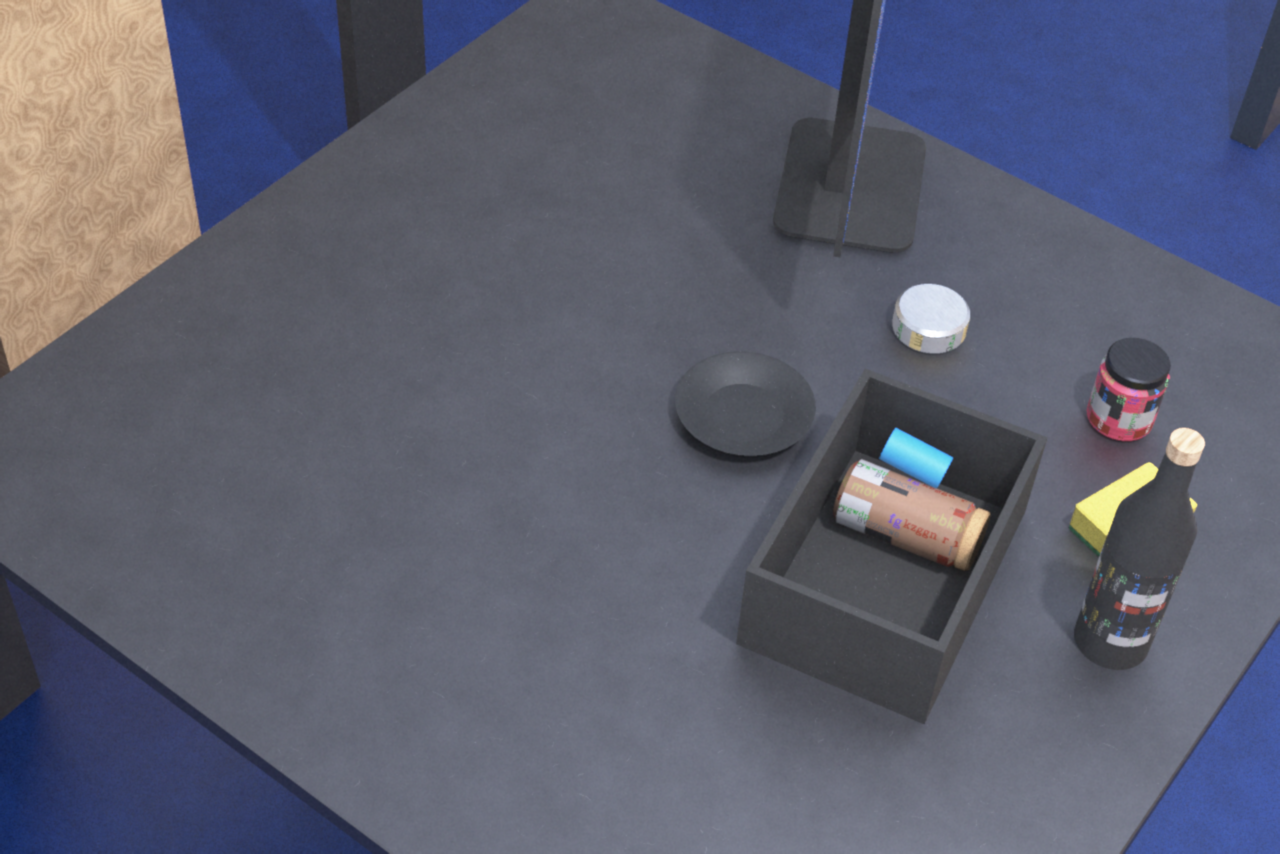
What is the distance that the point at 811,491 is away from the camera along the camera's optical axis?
1.944m

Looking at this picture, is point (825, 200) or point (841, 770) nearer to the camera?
point (841, 770)

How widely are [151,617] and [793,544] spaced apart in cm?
64.3

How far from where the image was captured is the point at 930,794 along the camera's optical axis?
1.817 m

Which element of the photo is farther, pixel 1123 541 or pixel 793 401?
pixel 793 401

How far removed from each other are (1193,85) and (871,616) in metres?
2.258

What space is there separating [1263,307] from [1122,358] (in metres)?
0.303

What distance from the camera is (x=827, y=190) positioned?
236.6 cm

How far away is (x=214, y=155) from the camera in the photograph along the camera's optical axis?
3468mm

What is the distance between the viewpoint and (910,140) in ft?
7.996

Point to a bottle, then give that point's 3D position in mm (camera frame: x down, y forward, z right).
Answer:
[1141, 561], at (125, 1797, 465)

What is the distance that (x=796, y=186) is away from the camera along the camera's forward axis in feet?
7.774

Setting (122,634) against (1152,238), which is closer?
(122,634)

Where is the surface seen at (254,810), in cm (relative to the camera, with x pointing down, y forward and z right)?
(51.2, 259.1, -51.5)

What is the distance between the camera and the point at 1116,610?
6.095 feet

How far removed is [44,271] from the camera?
107.91 inches

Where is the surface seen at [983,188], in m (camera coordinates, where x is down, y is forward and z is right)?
(-0.295, 2.397, 0.425)

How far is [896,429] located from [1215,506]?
370 mm

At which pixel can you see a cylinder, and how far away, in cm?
[915,458], 197.0 cm
